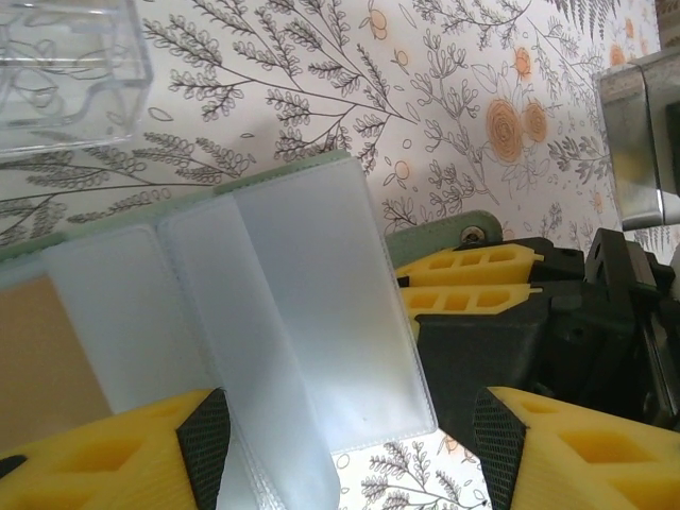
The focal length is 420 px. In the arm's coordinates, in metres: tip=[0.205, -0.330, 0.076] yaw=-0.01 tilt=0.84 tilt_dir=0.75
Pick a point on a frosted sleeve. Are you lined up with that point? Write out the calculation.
Frosted sleeve: at (309, 299)
Going straight down, the gripper lands at: (286, 386)
Gap right in the picture ≈ 0.005 m
Gap up in the picture ≈ 0.024 m
Picture right, in the arm's axes = (cos(yaw), sin(yaw)) = (cos(-0.01), sin(-0.01)) = (1.000, -0.010)
Picture up, in the arm's axes = (-sin(yaw), cos(yaw)) = (0.010, 1.000)
Move = gap right × picture right + gap up × picture up = 0.005 × (1.000, -0.010) + 0.024 × (0.010, 1.000) = (0.005, 0.024) m
New position = tip + move = (0.205, -0.330) + (0.005, 0.024) = (0.210, -0.306) m
Distance to move = √(0.005² + 0.024²) = 0.025 m
Lined up (within 0.02 m)? 0.025 ≥ 0.02, so no
